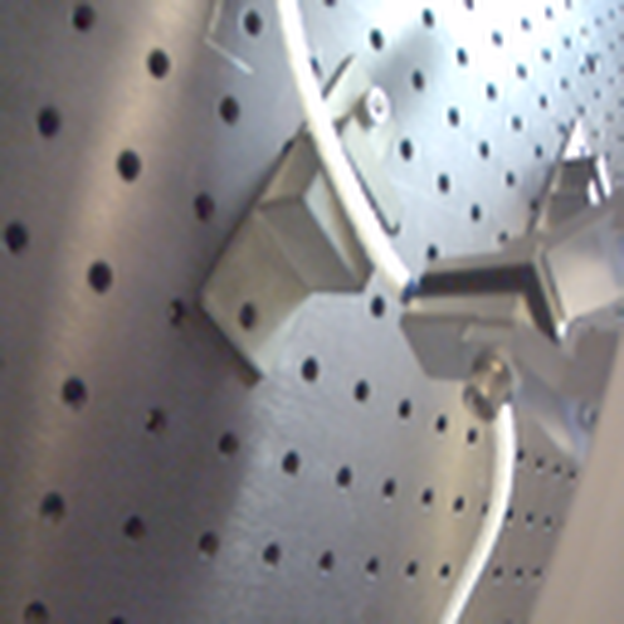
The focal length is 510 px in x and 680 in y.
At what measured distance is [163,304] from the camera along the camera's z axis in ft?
0.468

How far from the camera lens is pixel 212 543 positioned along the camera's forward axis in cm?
15.7

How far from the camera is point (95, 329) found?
0.428 ft

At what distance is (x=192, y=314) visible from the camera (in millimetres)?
148

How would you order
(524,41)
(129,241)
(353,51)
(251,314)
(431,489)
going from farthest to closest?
(524,41) → (431,489) → (353,51) → (251,314) → (129,241)

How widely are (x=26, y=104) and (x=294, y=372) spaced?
0.104m

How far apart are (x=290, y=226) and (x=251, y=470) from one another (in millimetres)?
60

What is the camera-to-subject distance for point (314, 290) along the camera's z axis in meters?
0.167

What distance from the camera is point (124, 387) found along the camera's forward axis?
0.136 m

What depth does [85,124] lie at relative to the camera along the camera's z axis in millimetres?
126

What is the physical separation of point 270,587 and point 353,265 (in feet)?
0.288

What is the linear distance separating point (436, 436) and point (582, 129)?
0.200 metres

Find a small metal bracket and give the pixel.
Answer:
[280, 246]

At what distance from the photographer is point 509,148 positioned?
0.806ft

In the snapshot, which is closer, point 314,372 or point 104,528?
point 104,528

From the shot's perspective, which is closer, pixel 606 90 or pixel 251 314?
pixel 251 314

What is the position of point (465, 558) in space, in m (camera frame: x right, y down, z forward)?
(0.073, 0.090, 0.235)

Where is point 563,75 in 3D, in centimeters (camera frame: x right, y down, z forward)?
(15.6, -11.4, 28.6)
